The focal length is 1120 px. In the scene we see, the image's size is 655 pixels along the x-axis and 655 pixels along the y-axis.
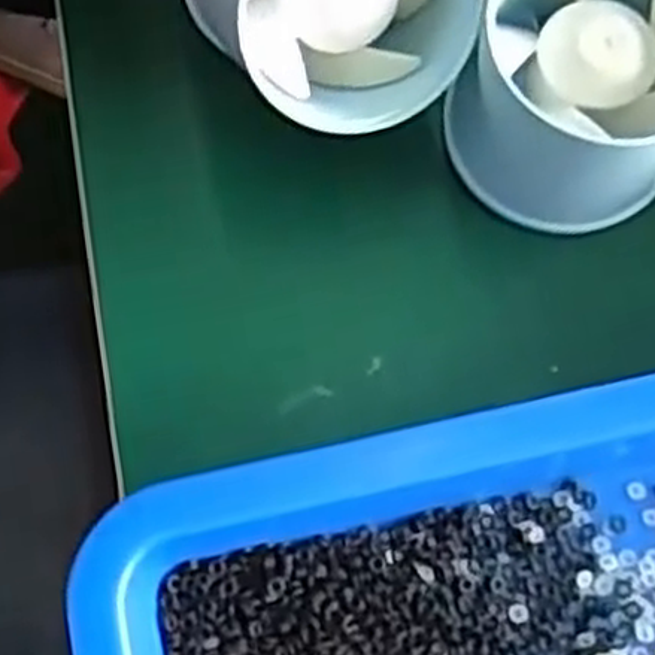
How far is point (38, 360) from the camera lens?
42.0 cm

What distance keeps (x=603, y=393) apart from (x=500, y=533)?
0.04 m

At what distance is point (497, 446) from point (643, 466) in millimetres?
41

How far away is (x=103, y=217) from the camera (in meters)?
0.28

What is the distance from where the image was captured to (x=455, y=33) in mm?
234

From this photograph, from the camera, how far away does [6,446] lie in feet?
1.34

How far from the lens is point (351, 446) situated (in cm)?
22.8

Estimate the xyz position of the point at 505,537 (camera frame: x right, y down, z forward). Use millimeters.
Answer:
(37, 44, 247)

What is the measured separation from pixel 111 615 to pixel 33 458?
19.6cm

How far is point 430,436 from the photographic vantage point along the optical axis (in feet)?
0.76

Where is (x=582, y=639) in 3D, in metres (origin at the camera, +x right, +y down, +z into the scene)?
(0.052, 0.064, 0.243)

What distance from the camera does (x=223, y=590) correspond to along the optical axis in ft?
0.78

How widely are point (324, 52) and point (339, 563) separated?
108mm

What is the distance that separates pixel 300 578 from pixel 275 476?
27mm

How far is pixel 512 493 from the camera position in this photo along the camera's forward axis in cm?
24.8

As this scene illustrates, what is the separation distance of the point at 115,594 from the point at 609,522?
4.15 inches

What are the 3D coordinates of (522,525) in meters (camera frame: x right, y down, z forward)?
(0.041, 0.042, 0.248)

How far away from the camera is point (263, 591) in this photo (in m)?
0.24

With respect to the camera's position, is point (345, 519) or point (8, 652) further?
point (8, 652)

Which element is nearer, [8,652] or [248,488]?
[248,488]
